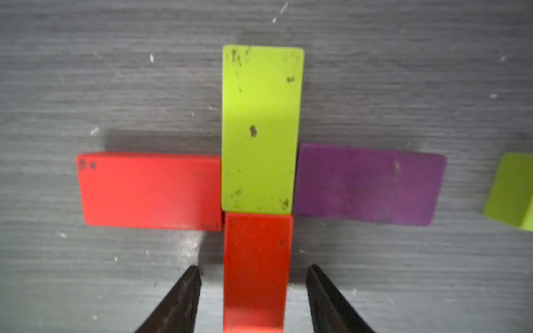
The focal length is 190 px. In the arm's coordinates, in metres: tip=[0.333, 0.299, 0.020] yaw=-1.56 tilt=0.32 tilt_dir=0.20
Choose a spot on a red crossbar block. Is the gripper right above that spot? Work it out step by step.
Red crossbar block: at (150, 192)
Where the gripper would land: (257, 274)
Offset right in the picture ~ -0.044 m
Offset up in the picture ~ 0.043 m
Picture right, in the arm's axes = (cos(yaw), sin(yaw)) = (cos(-1.56), sin(-1.56)) = (0.011, -1.000)
Picture up, in the arm's axes = (-sin(yaw), cos(yaw)) = (1.000, 0.011)
Move = offset right * picture right + offset up * picture up = -0.044 * (0.011, -1.000) + 0.043 * (1.000, 0.011) = (0.043, 0.044) m
Goal = tip + move = (0.333, 0.299) + (0.043, 0.044) = (0.376, 0.343) m
Length of the move = sqrt(0.043**2 + 0.044**2) = 0.062 m
Lined up (within 0.02 m)? 0.062 >= 0.02, so no
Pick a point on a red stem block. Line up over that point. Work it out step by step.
Red stem block: at (258, 239)
Where the gripper would land: (257, 274)
Offset right in the picture ~ 0.001 m
Offset up in the picture ~ 0.026 m
Picture right, in the arm's axes = (cos(yaw), sin(yaw)) = (cos(-1.56), sin(-1.56)) = (0.011, -1.000)
Picture up, in the arm's axes = (-sin(yaw), cos(yaw)) = (1.000, 0.011)
Move = offset right * picture right + offset up * picture up = 0.001 * (0.011, -1.000) + 0.026 * (1.000, 0.011) = (0.026, -0.001) m
Goal = tip + move = (0.333, 0.299) + (0.026, -0.001) = (0.359, 0.298) m
Length of the move = sqrt(0.026**2 + (-0.001)**2) = 0.026 m
Lined up already (within 0.02 m)? 0.026 >= 0.02, so no
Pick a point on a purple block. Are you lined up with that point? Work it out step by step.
Purple block: at (367, 184)
Where the gripper would land: (257, 274)
Offset right in the picture ~ 0.045 m
Offset up in the picture ~ 0.048 m
Picture right, in the arm's axes = (cos(yaw), sin(yaw)) = (cos(-1.56), sin(-1.56)) = (0.011, -1.000)
Picture up, in the arm's axes = (-sin(yaw), cos(yaw)) = (1.000, 0.011)
Move = offset right * picture right + offset up * picture up = 0.045 * (0.011, -1.000) + 0.048 * (1.000, 0.011) = (0.048, -0.044) m
Goal = tip + move = (0.333, 0.299) + (0.048, -0.044) = (0.381, 0.255) m
Length of the move = sqrt(0.048**2 + (-0.044)**2) = 0.065 m
Lined up (within 0.02 m)? 0.065 >= 0.02, so no
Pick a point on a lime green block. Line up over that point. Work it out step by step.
Lime green block: at (261, 127)
Where the gripper would land: (257, 274)
Offset right in the picture ~ 0.002 m
Offset up in the picture ~ 0.068 m
Picture right, in the arm's axes = (cos(yaw), sin(yaw)) = (cos(-1.56), sin(-1.56)) = (0.011, -1.000)
Picture up, in the arm's axes = (-sin(yaw), cos(yaw)) = (1.000, 0.011)
Move = offset right * picture right + offset up * picture up = 0.002 * (0.011, -1.000) + 0.068 * (1.000, 0.011) = (0.068, -0.001) m
Goal = tip + move = (0.333, 0.299) + (0.068, -0.001) = (0.401, 0.298) m
Length of the move = sqrt(0.068**2 + (-0.001)**2) = 0.068 m
Lined up already (within 0.02 m)? 0.068 >= 0.02, so no
